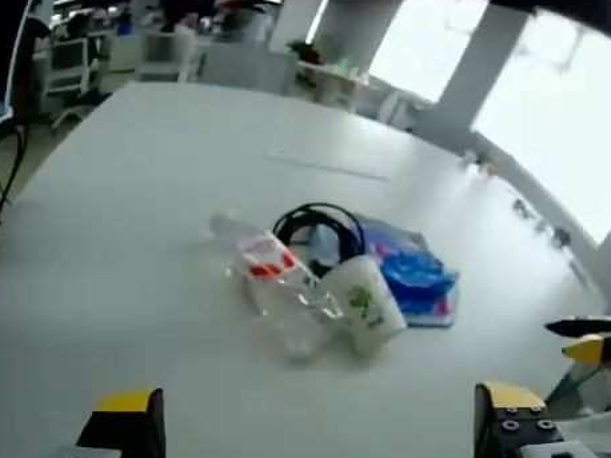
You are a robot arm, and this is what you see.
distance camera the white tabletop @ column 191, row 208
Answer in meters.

Around 0.361 meters

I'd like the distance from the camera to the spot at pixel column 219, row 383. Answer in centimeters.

Around 20.2 centimeters

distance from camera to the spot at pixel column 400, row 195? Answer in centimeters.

Around 61.8 centimeters

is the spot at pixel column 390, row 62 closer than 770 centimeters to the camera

Yes

